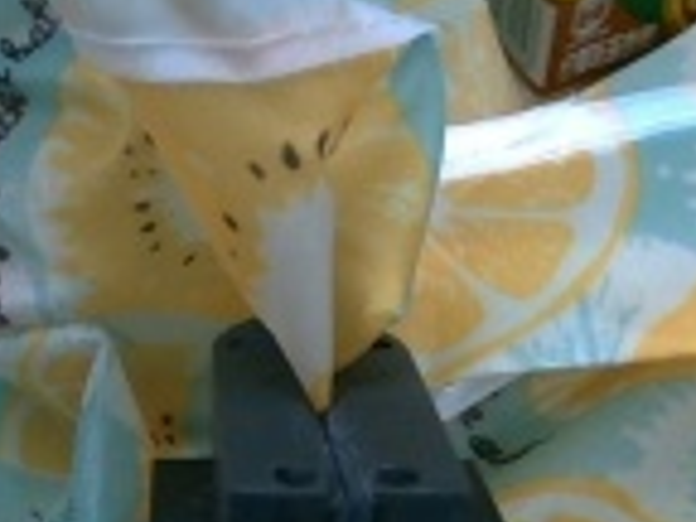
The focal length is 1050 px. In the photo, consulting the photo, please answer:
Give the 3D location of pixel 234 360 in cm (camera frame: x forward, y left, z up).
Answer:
(9.8, 1.1, -0.9)

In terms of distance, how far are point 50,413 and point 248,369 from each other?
3.4 cm

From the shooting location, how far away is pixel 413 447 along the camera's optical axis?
0.084 metres

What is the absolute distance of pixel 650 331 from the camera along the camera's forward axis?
0.341 feet

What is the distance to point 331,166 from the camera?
9.0 cm

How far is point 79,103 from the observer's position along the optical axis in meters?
0.097

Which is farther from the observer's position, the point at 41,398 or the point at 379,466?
the point at 41,398

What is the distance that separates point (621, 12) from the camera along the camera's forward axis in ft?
0.693

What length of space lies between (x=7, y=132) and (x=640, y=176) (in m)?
0.061

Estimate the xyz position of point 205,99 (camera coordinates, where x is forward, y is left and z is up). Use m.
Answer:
(0.084, 0.012, 0.013)

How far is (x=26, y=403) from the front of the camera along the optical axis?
0.118m

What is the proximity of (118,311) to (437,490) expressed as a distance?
0.044 metres

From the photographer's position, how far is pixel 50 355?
4.36 inches

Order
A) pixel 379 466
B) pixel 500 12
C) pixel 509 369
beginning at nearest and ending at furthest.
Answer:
1. pixel 379 466
2. pixel 509 369
3. pixel 500 12

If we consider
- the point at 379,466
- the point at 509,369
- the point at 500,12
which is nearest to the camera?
the point at 379,466

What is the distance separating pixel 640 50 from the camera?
22.1 cm

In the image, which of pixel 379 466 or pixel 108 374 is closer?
pixel 379 466

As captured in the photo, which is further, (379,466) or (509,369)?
(509,369)

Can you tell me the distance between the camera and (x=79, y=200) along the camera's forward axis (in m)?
0.102

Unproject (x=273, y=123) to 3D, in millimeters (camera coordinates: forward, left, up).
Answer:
(85, 6, 11)

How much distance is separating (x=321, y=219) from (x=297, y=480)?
23 mm
